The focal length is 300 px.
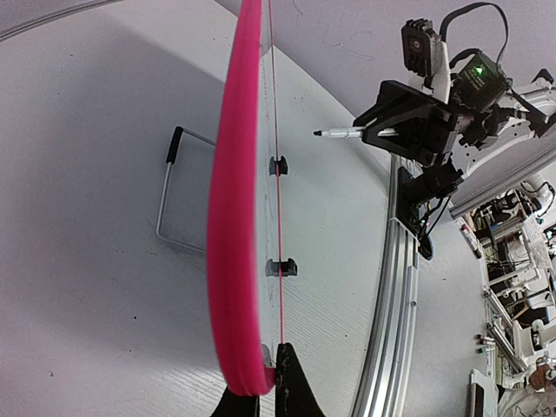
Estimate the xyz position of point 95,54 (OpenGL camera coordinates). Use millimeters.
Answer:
(-260, 221, -349)

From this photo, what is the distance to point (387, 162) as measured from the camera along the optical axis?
2.326 feet

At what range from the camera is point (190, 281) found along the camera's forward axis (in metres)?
0.291

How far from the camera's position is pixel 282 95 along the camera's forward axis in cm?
57.1

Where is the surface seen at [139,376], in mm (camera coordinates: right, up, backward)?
(-117, -155, -215)

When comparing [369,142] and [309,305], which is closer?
[369,142]

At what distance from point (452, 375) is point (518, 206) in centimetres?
351.1

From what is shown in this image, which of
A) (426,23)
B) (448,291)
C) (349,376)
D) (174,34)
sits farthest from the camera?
(448,291)

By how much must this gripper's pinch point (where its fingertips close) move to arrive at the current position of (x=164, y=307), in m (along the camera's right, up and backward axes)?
(-0.103, -0.049, -0.168)

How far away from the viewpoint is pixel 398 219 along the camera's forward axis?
22.77 inches

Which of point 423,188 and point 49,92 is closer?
point 49,92

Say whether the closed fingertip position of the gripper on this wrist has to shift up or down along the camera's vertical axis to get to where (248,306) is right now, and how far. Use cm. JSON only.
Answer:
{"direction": "up", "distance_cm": 3.6}

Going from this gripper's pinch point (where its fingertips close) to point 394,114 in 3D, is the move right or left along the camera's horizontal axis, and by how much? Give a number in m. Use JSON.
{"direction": "right", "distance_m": 0.115}

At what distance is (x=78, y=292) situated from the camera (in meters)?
0.220

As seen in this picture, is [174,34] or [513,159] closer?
[174,34]

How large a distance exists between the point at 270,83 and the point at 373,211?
328 millimetres

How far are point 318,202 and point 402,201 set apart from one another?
267 mm

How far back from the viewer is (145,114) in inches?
13.97

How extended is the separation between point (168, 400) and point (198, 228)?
0.615 feet

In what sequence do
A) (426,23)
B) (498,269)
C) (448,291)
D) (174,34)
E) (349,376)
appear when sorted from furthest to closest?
(498,269)
(448,291)
(174,34)
(349,376)
(426,23)

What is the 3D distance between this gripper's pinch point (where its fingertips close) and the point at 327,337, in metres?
0.296

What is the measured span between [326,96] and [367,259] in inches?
16.27

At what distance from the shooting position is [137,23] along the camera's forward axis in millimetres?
431

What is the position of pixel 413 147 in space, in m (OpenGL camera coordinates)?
(0.144, 0.056, -0.273)

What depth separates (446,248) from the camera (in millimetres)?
695

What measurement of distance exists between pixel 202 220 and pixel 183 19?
0.450 meters

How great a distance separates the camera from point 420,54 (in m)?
0.232
